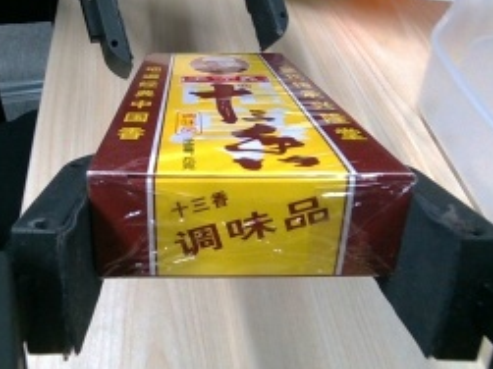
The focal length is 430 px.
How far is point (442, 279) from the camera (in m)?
0.068
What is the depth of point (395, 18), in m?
0.313
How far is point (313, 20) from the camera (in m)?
0.320
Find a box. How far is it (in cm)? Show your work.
Location: (248, 185)
Opposite edges: (90, 166), (399, 162)
Apparent size = √((399 − 90)² + (166 − 162)²) = 309 px
True size ≈ 5.6 cm
Distance = focal length × true size / apparent size = 430 × 5.6 / 309 = 7.8 cm
